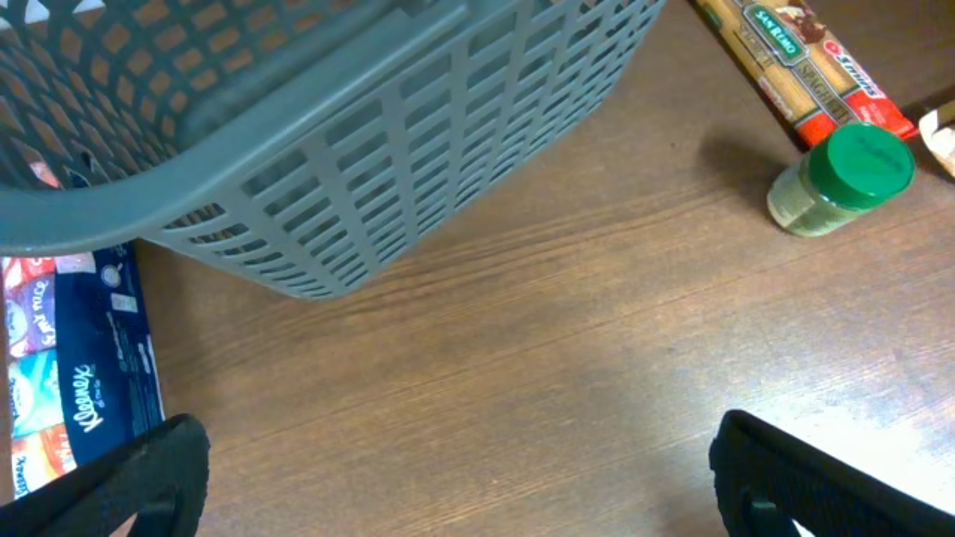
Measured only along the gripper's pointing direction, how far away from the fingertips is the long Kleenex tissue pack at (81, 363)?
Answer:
20 cm
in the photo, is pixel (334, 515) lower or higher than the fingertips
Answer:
lower
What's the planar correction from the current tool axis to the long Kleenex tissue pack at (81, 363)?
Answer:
left 28 cm and down 13 cm
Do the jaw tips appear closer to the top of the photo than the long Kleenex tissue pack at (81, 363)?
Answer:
no
